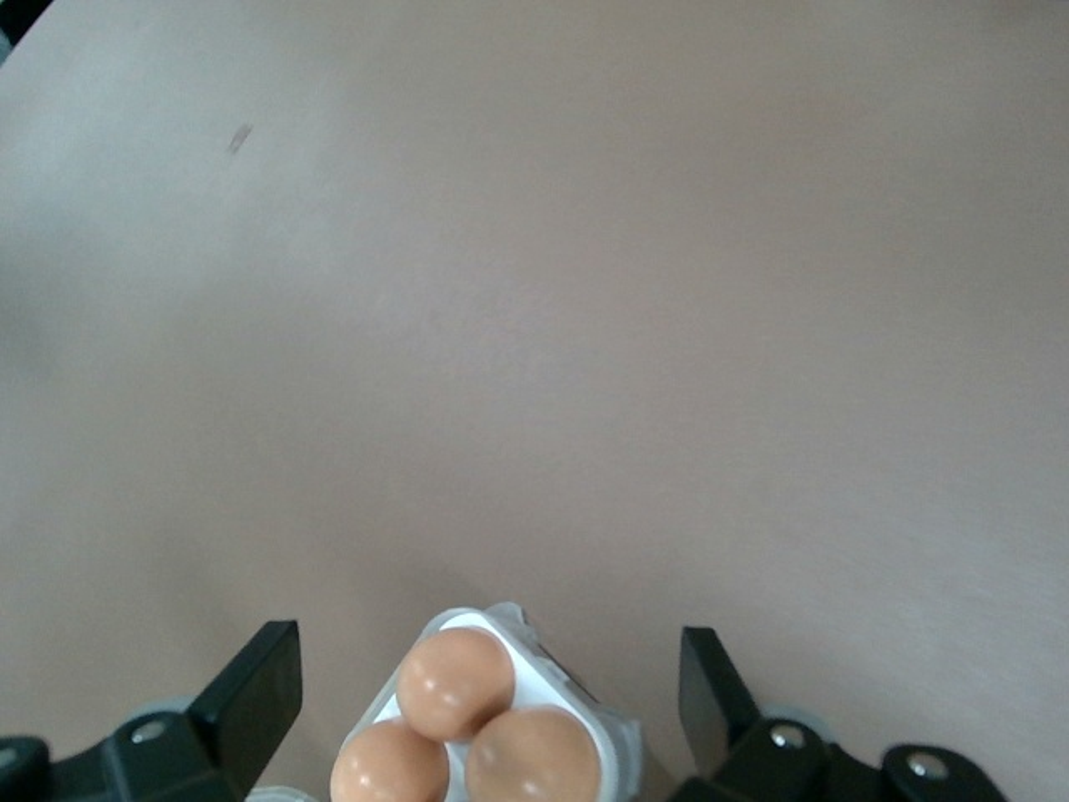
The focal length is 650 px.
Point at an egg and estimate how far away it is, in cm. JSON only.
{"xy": [455, 677], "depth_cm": 24.2}
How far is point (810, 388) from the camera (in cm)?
27.6
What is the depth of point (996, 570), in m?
0.225
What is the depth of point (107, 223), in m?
0.630
